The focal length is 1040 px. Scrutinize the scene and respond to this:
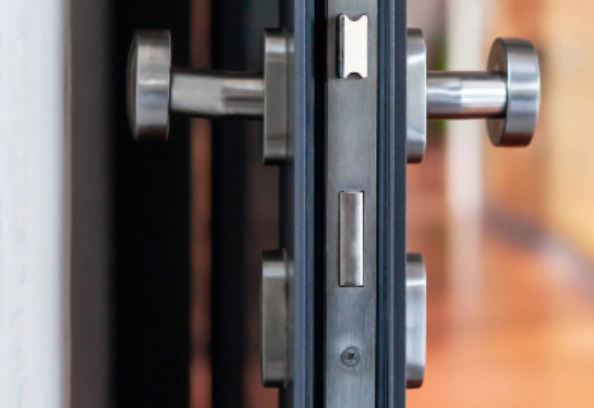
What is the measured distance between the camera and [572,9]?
5.86 metres

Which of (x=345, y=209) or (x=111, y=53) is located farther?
(x=111, y=53)

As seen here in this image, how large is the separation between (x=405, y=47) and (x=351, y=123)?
41 mm

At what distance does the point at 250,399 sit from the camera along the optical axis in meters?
0.93

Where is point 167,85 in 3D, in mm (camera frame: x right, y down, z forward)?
(-60, -55, 491)

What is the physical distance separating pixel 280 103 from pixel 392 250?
10cm

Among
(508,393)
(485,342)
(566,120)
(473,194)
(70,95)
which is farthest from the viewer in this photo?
(473,194)

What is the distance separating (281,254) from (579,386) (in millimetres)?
3228

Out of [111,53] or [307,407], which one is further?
[111,53]

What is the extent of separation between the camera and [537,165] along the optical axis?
657 cm

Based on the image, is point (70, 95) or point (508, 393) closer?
point (70, 95)

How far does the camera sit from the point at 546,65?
6425 mm

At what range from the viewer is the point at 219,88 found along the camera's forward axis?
0.50m

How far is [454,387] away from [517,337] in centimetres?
78

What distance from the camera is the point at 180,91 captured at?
0.49 meters

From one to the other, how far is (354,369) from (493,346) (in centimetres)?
370

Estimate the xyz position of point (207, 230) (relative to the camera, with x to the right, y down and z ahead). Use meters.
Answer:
(-0.09, 0.03, 1.08)

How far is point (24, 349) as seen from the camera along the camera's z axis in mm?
560

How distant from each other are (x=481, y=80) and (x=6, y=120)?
0.23 metres

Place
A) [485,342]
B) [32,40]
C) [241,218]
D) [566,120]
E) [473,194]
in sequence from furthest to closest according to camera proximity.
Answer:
[473,194] > [566,120] > [485,342] > [241,218] > [32,40]

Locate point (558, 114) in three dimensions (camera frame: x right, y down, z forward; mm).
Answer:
(1594, -547, 6235)

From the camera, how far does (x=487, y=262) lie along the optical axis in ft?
20.1

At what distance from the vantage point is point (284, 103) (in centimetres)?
50
